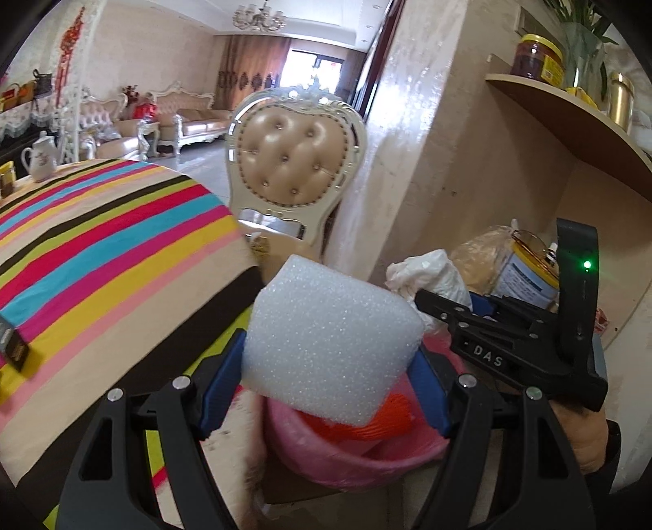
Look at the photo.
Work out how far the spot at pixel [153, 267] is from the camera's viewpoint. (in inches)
Roughly 11.1 in.
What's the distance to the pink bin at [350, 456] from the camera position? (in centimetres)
15.5 cm, roughly.
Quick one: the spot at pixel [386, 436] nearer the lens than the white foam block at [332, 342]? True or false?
False
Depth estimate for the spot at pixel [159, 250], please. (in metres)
Approximately 0.313 m.
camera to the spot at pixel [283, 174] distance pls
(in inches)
I'd estimate 34.8 in.
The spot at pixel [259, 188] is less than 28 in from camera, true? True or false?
False
